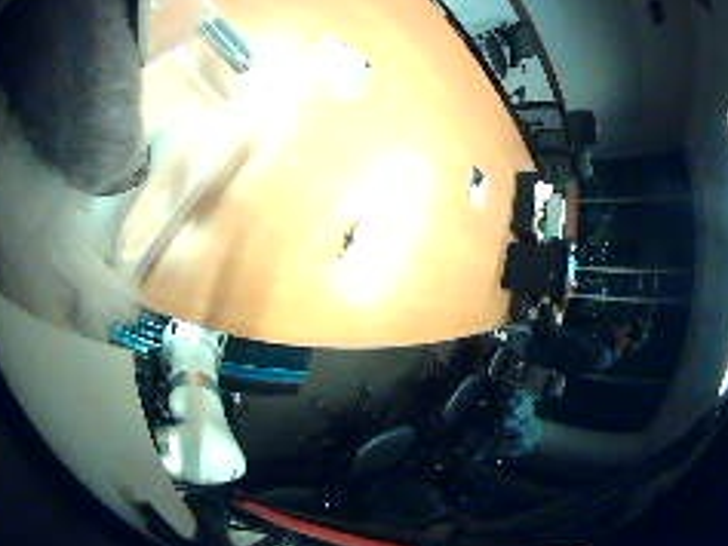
**Question:** checking depth order, pixel x=308, y=246 or pixel x=514, y=210 nearer the camera?
**Answer:** pixel x=308, y=246

**Question:** checking depth order, pixel x=493, y=53 or pixel x=247, y=78 nearer the camera?
**Answer:** pixel x=247, y=78

**Question:** checking depth order, pixel x=579, y=234 or pixel x=397, y=121 nearer the camera?
**Answer:** pixel x=397, y=121

**Question:** Tell me how far into the scene pixel x=308, y=277 sits, measured from the camera. (in centimetres) A rough figure will do.
**Answer:** 56 cm

